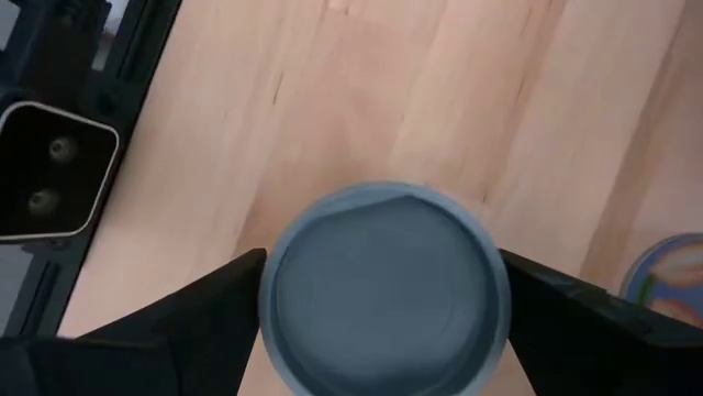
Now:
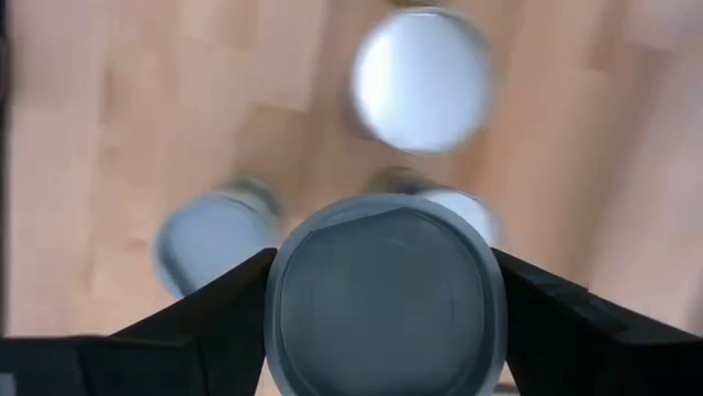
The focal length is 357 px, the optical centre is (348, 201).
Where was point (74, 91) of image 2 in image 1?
[193, 229]
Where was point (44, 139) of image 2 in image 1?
[124, 295]
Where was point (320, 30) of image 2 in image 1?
[606, 192]
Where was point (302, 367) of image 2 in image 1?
moved
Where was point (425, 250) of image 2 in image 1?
moved
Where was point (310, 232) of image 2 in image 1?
moved
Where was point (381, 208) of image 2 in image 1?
moved
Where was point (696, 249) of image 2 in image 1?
out of view
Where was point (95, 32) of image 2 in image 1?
[252, 145]
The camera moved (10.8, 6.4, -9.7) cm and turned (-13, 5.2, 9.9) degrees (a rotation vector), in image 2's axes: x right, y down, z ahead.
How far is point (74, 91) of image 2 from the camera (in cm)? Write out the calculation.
In image 1: (193, 229)
Lens distortion: small
Corrected for the turn = (193, 229) rotated by (13, -5.2, -9.9) degrees = (153, 178)
Shift in y = 178 - 91 = 87 px
Pixels from centre = 178 - 201 = -23 px
Depth = (focal length · move down - pixels from centre · move ahead) / shift = (357 · 6.4 - (-23) · (-9.7)) / 87 = (2284.8 - 223.1) / 87 = 2061.7 / 87 = 23.7 cm
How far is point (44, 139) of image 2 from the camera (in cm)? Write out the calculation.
In image 1: (124, 295)
Lens distortion: small
Corrected for the turn = (124, 295) rotated by (13, -5.2, -9.9) degrees = (101, 255)
Shift in y = 255 - 139 = 116 px
Pixels from centre = 255 - 201 = 54 px
Depth = (focal length · move down - pixels from centre · move ahead) / shift = (357 · 6.4 - 54 · (-9.7)) / 116 = (2284.8 - (-523.8)) / 116 = 2808.6 / 116 = 24.2 cm
